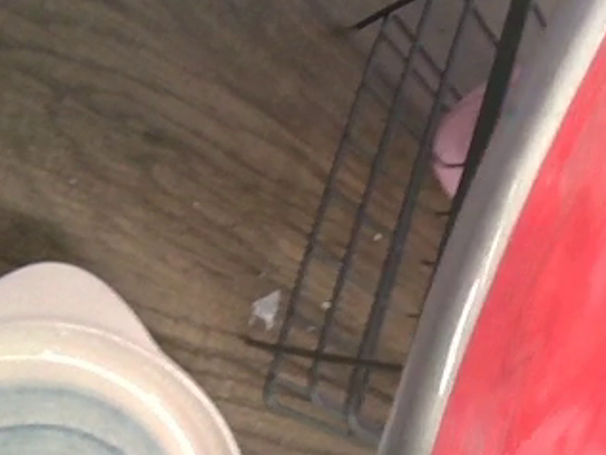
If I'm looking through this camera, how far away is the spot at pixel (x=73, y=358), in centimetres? Depth: 26.5 centimetres.
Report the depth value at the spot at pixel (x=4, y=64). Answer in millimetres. It's roughly 271 millimetres from the lens.
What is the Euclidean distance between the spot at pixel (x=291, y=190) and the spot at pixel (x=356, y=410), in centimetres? Somewhere around 11.8 centimetres.
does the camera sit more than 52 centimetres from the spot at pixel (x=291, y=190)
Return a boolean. False
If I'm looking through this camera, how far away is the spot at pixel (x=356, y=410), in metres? The depth is 0.383 metres.
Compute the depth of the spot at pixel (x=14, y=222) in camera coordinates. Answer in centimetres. It's about 27.0 centimetres away.
